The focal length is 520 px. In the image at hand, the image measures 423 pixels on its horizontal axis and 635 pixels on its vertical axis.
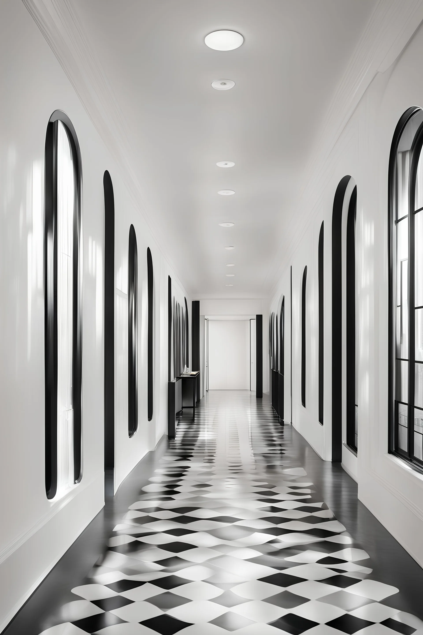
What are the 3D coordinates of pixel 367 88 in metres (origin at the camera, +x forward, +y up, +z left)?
(4.19, 1.84, -1.26)

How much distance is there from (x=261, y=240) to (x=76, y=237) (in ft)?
21.4

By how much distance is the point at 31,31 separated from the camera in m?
2.93

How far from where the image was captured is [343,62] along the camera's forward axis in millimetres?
3979

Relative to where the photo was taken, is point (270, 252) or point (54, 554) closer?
point (54, 554)

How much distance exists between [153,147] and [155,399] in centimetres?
421

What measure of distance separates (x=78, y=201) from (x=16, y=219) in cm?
144

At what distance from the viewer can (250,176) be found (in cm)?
659

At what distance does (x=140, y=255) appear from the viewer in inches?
282

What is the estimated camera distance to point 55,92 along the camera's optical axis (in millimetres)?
3406

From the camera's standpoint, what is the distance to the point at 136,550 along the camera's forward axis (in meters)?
3.56

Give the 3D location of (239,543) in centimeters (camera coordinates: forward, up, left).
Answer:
(366, -159, -20)

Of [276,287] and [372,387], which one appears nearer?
[372,387]

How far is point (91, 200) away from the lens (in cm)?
440

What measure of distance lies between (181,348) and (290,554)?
1259 cm

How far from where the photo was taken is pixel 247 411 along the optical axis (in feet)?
43.9

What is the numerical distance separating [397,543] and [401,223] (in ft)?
7.36

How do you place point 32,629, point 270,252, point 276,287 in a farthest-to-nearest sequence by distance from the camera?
point 276,287, point 270,252, point 32,629

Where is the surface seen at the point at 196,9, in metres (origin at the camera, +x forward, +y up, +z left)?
(3.34, 1.98, 0.10)

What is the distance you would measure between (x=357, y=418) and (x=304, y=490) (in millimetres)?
1226

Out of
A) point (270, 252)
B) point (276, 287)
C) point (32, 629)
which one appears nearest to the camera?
point (32, 629)

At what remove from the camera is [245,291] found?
18188mm
